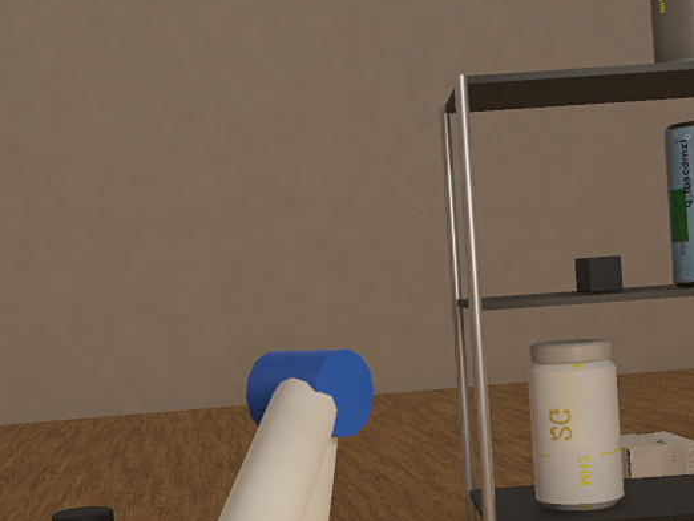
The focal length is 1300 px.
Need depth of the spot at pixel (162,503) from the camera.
Roughly 2.15 m.

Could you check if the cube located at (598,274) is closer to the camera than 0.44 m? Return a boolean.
false

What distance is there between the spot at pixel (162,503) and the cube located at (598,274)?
approx 1.31 m

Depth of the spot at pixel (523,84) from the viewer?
Its depth is about 0.95 m.

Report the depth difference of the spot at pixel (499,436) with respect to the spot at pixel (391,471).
About 0.37 m further away.

